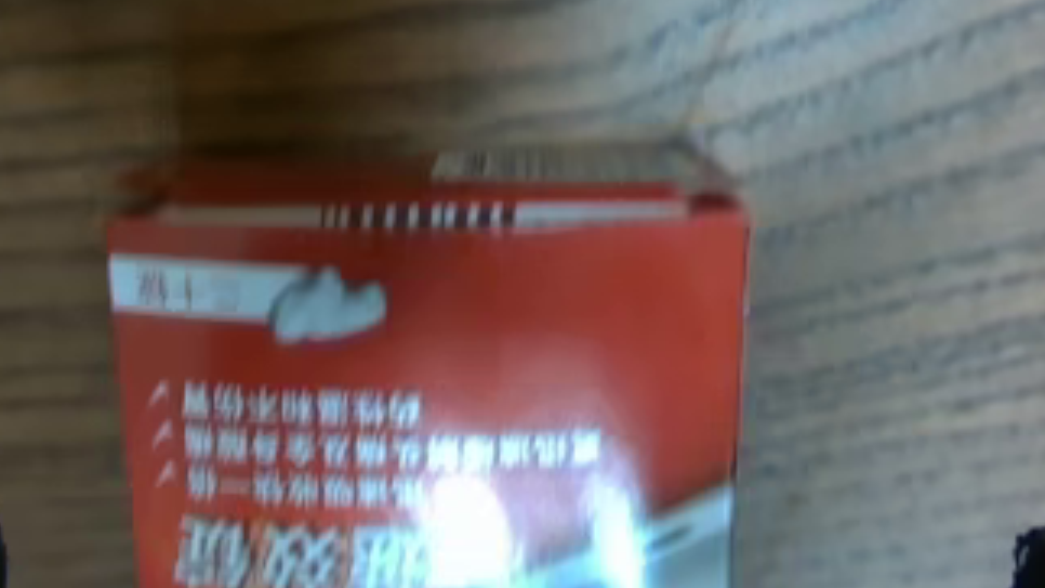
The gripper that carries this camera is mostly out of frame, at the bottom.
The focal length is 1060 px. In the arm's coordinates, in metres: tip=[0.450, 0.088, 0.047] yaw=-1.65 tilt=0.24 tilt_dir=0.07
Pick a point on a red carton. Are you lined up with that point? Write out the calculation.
Red carton: pixel (426, 336)
Where the gripper would land: (499, 454)
Gap right in the picture ≈ -0.008 m
Gap up in the picture ≈ 0.013 m
Picture right, in the arm's axes = (cos(yaw), sin(yaw)) = (cos(-1.65), sin(-1.65)) = (-0.079, -0.997)
Picture up, in the arm's axes = (-sin(yaw), cos(yaw)) = (0.997, -0.079)
Move = gap right · picture right + gap up · picture up = -0.008 · (-0.079, -0.997) + 0.013 · (0.997, -0.079) = (0.014, 0.007) m
Target = tip + move = (0.450, 0.088) + (0.014, 0.007) = (0.464, 0.095) m
Length of the move = √(0.014² + 0.007²) = 0.016 m
Lined up (within 0.02 m)? 0.016 < 0.02, so yes
